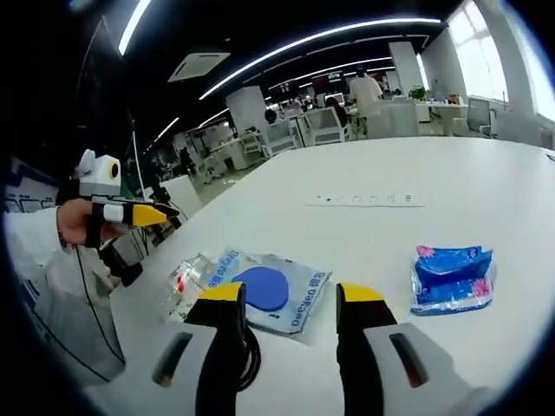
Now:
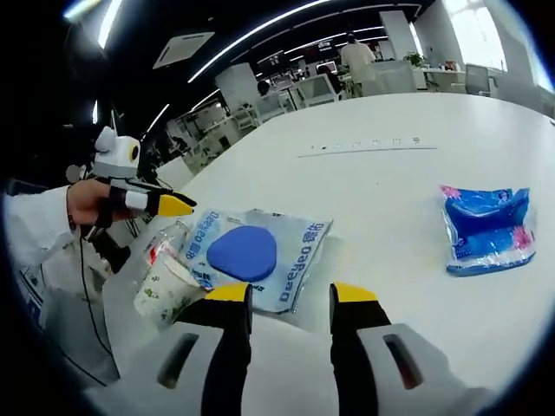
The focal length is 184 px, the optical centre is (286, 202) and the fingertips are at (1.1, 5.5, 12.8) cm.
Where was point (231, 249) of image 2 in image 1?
[251, 284]
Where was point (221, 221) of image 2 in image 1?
[240, 259]
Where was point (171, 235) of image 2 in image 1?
[193, 265]
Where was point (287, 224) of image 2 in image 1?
[297, 270]
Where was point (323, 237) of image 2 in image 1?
[324, 283]
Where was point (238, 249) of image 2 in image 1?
[256, 285]
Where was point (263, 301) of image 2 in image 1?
[278, 324]
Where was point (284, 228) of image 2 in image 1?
[295, 273]
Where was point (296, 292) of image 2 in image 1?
[304, 320]
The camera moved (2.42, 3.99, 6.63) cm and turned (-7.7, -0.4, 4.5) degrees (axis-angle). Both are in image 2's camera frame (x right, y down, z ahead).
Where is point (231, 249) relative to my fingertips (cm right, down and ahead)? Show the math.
In image 1: (251, 284)
Lens distortion: small
Corrected for the turn = (251, 284) rotated by (7.7, 0.4, -4.5) degrees = (259, 258)
Disparity in x = 259 - 231 = 28 px
Pixels from centre = 259 - 286 = -27 px
Depth = (focal length · move right - pixels from centre · move ahead) / disparity = (184 · 2.42 - (-27) · 6.63) / 28 = (445.28 - (-179.01)) / 28 = 624.29 / 28 = 22.3 cm
Right of the camera ≈ -7.0 cm
Down from the camera ≈ 6.0 cm
From the fingertips = (right, down, depth) - fingertips = (-7.0, 6.0, 22.3) - (1.1, 5.5, 12.8) = (-8.1, 0.5, 9.5) cm
Would the fingertips close on that exact spot? no
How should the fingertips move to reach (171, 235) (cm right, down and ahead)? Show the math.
In image 1: (193, 265)
Lens distortion: too large to triangulate
Depth ≈ 25.4 cm
Right of the camera ≈ -18.8 cm
Down from the camera ≈ 5.4 cm
From the fingertips = (right, down, depth) - fingertips = (-18.8, 5.4, 25.4) - (1.1, 5.5, 12.8) = (-19.9, -0.1, 12.6) cm
Would the fingertips close on that exact spot? no
